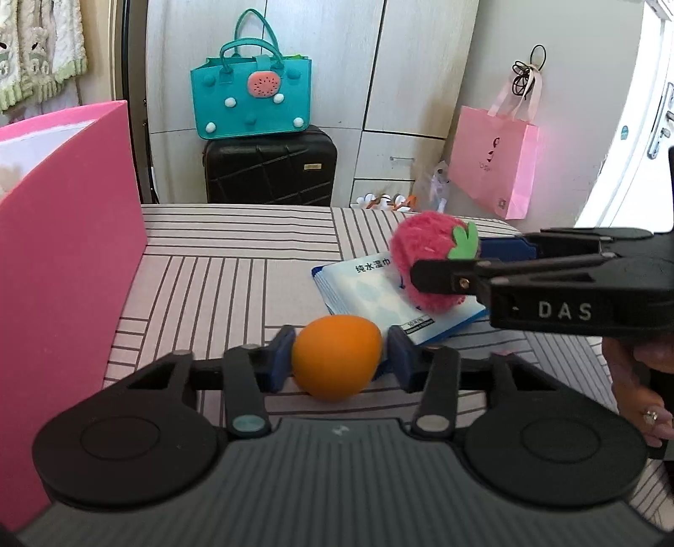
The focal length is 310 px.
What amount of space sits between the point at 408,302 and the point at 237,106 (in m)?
0.691

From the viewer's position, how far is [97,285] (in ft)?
0.421

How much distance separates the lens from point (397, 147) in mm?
1062

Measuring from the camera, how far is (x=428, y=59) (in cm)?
85.6

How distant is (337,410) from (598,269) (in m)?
0.134

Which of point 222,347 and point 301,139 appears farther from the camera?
point 301,139

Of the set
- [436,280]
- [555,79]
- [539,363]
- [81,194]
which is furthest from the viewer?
[555,79]

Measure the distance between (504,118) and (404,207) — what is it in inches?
20.44

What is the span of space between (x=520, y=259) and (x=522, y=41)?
2.949 feet

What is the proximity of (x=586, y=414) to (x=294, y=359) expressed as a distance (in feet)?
0.368

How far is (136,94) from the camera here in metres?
0.855

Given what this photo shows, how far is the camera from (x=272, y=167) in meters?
0.760

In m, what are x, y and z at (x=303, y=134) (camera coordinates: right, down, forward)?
(-0.098, -0.337, 0.799)

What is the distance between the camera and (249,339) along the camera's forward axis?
0.167m

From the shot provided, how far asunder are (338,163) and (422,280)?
37.44 inches

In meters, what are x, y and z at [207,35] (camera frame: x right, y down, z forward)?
(-0.370, -0.626, 0.656)

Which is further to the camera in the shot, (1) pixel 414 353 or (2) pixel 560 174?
(2) pixel 560 174

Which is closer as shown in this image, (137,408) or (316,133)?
(137,408)

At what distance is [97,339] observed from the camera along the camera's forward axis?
0.405 feet

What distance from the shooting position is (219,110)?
2.187ft

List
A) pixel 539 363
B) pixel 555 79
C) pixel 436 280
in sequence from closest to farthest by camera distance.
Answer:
pixel 436 280 < pixel 539 363 < pixel 555 79

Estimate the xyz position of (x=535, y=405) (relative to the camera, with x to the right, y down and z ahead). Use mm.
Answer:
(47, 35, 58)

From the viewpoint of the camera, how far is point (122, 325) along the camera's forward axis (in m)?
0.153
